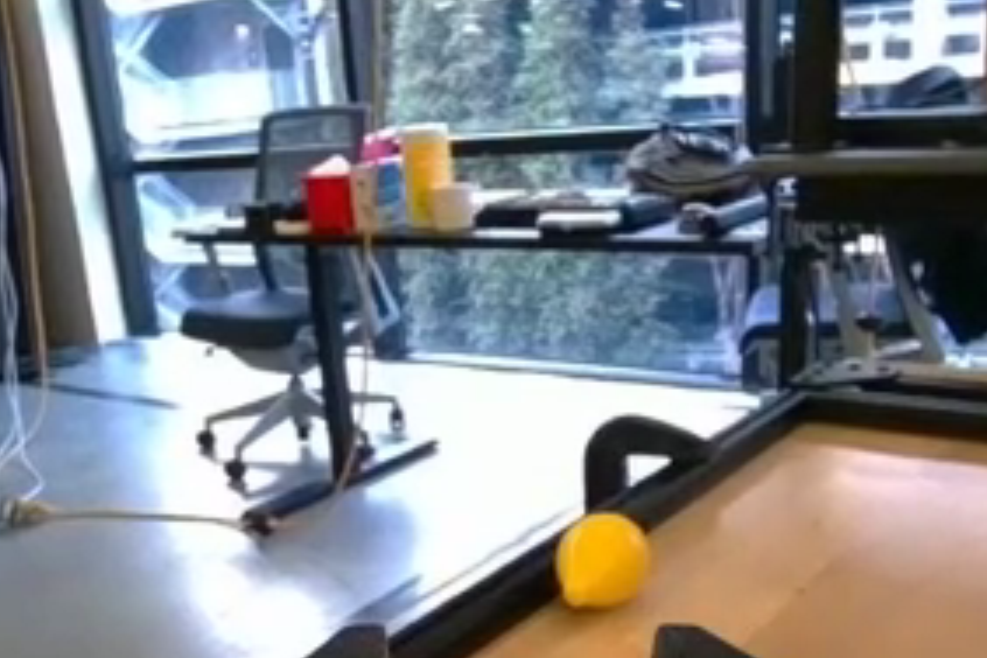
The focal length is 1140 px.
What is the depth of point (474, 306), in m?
3.722
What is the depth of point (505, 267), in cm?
362.2
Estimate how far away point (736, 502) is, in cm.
63.9
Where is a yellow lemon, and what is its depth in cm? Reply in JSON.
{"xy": [603, 544], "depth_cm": 52.4}
